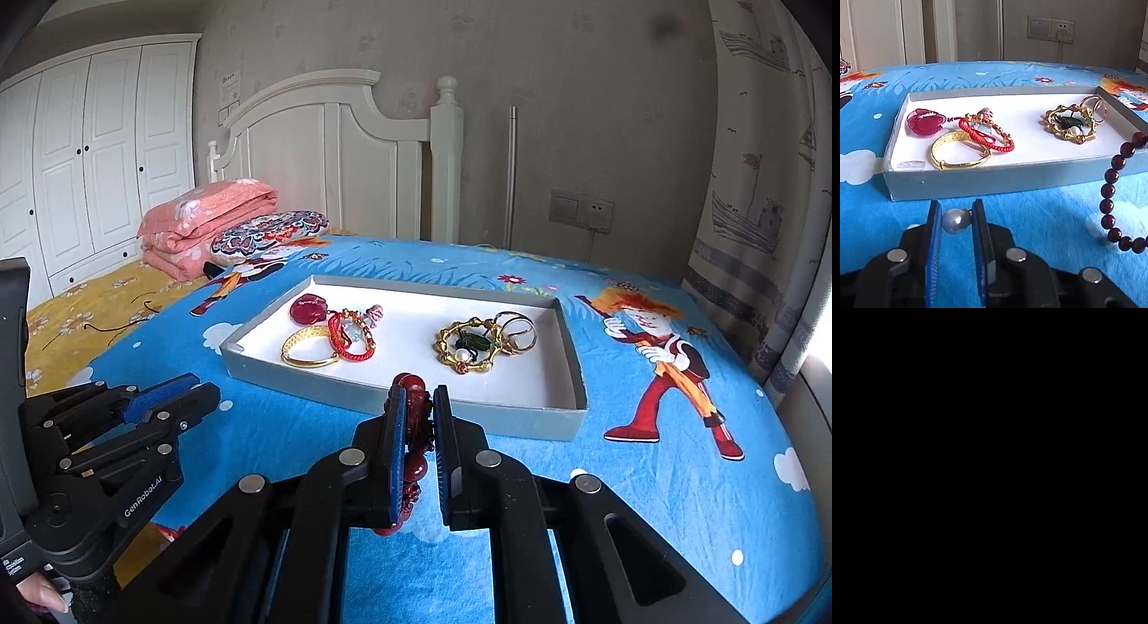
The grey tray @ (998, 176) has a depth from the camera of 19.6 cm.
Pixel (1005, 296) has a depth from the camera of 6.8 cm.
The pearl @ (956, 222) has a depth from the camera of 11.8 cm.
